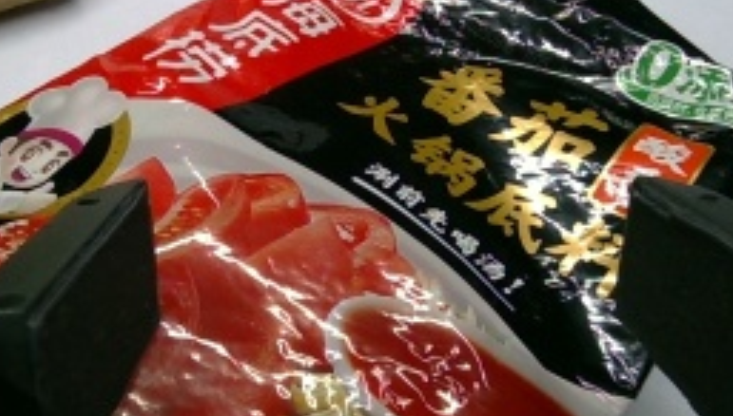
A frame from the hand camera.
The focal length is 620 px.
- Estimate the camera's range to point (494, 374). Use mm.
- 112 mm.
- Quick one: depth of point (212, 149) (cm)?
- 13 cm.
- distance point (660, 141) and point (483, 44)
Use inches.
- 2 in.
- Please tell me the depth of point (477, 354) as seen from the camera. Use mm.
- 114 mm.
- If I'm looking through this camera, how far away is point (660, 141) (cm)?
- 15 cm.
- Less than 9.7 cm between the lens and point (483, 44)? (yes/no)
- No.
